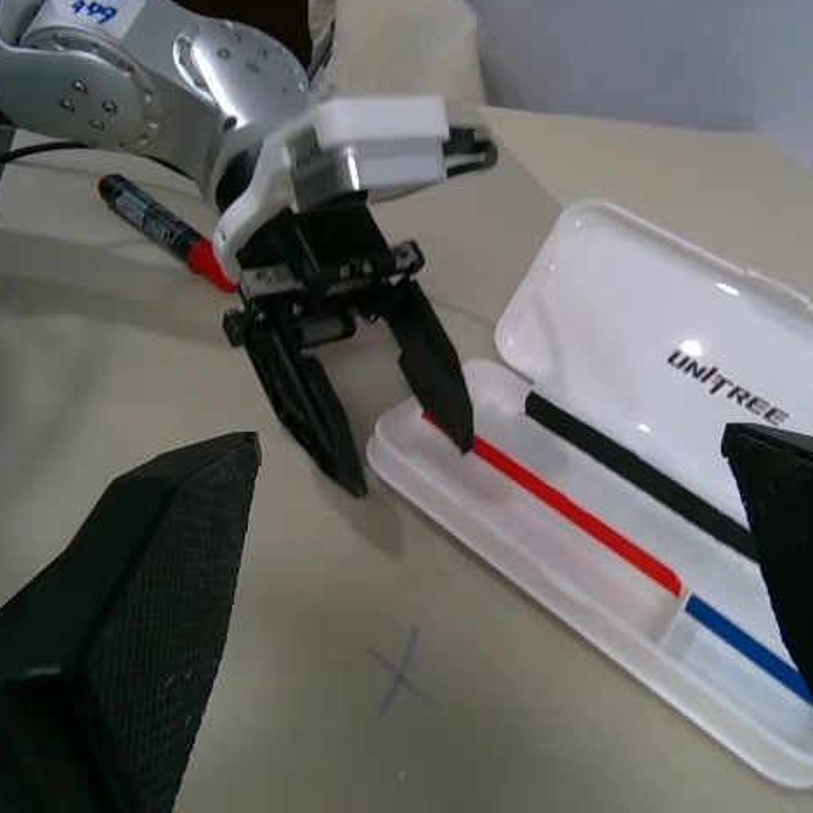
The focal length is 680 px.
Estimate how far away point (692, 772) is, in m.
0.218
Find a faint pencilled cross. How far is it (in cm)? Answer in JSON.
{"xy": [401, 682], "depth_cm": 22.0}
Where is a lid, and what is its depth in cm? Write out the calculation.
Pixel: (663, 344)
Opposite edges: (694, 490), (801, 296)
Span in pixels = √((801 − 694)² + (490 − 296)²) = 222 px
Real span ≈ 9.4 cm
Depth = focal length × real span ÷ span in pixels = 680 × 9.4 ÷ 222 = 28.8 cm
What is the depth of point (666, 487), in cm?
30.2
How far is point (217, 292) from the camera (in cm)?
37.1
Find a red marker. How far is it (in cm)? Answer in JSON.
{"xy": [123, 196], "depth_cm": 38.8}
